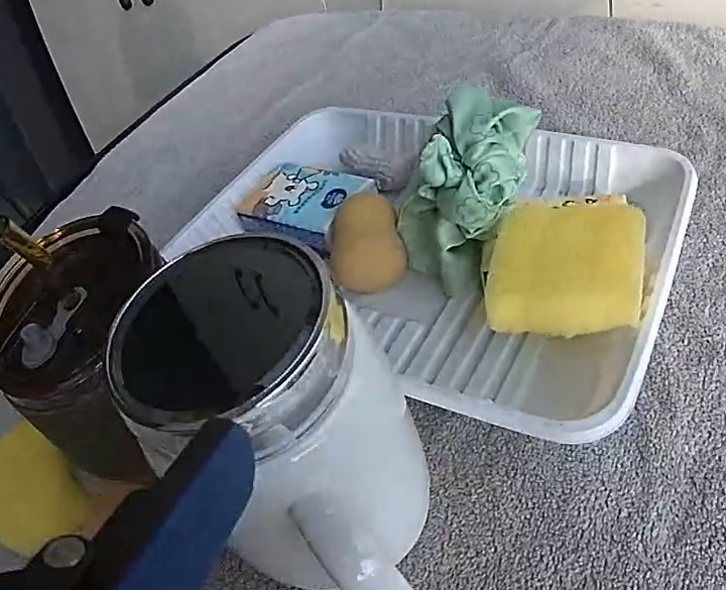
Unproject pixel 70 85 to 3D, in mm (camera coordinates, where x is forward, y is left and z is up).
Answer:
(1186, 658, 431)

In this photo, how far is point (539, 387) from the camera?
10.31 inches

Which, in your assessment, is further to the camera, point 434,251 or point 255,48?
point 255,48

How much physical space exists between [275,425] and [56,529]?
0.176 meters

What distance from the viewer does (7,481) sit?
269 mm

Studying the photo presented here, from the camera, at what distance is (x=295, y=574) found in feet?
0.688

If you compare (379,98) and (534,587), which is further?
(379,98)

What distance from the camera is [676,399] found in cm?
23.8

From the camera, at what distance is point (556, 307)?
23.9 centimetres

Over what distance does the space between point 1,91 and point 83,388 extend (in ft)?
4.131

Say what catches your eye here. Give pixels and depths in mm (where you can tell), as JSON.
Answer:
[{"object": "dark lid", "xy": [222, 325], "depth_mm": 171}, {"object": "tray", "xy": [589, 409]}, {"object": "loose sponge", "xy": [29, 495], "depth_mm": 260}]

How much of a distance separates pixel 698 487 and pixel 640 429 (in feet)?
0.119

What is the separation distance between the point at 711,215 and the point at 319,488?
0.269 meters

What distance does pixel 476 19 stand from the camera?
57.5cm

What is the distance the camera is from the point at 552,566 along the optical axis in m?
0.208

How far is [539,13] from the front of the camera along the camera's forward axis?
635 mm

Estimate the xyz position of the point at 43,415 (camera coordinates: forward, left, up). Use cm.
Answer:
(20.7, 12.1, -4.5)
